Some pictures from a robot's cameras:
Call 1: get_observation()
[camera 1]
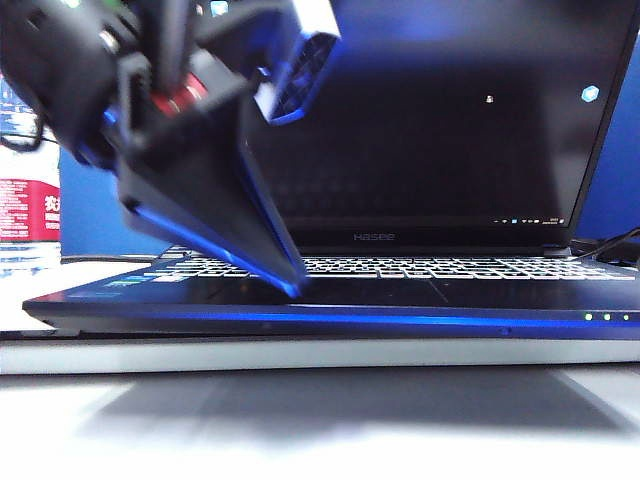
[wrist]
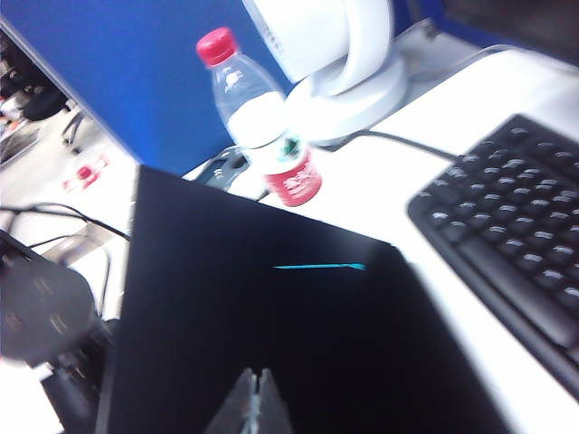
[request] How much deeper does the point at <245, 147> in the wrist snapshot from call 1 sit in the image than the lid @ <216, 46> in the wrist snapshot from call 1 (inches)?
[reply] The gap is 2.5 in.
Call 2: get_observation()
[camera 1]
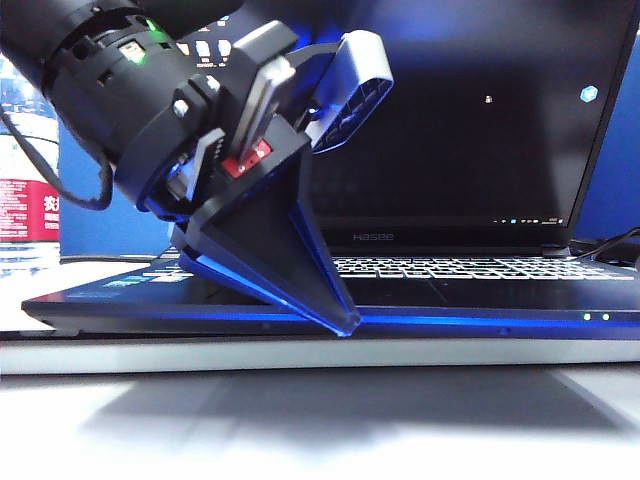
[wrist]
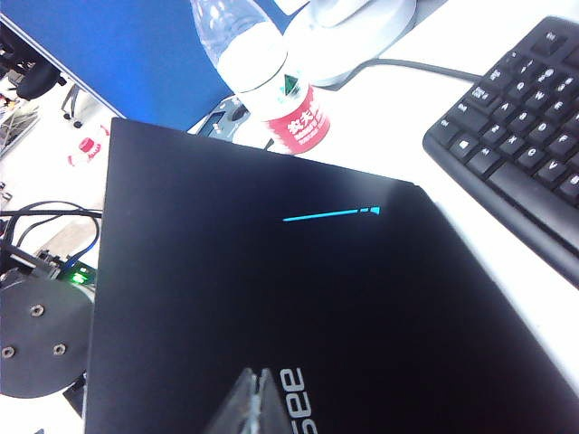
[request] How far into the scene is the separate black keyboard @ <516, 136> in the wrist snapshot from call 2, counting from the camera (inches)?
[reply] 12.2 in, roughly.
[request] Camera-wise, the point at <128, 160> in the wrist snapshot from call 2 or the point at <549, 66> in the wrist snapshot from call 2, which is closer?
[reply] Looks like the point at <128, 160> in the wrist snapshot from call 2.
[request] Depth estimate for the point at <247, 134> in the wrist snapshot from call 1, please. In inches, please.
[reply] It's 15.3 in away.
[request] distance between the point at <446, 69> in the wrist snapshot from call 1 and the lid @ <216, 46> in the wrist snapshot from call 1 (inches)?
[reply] approx 17.1 in
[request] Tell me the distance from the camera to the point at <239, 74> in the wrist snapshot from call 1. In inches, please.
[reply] Close to 14.3 in.
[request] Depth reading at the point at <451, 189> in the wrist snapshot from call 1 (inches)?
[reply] That's 15.1 in.
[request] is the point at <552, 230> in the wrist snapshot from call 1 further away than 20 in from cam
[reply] no
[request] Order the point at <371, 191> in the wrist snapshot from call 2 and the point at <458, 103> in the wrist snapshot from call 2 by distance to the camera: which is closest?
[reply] It's the point at <371, 191> in the wrist snapshot from call 2.
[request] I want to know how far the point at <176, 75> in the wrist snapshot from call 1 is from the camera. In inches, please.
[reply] About 26.5 in from the camera.
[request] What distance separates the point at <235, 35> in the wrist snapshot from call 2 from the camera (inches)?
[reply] Close to 12.9 in.
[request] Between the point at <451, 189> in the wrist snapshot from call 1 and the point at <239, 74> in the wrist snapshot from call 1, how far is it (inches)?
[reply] Somewhere around 8.7 in.
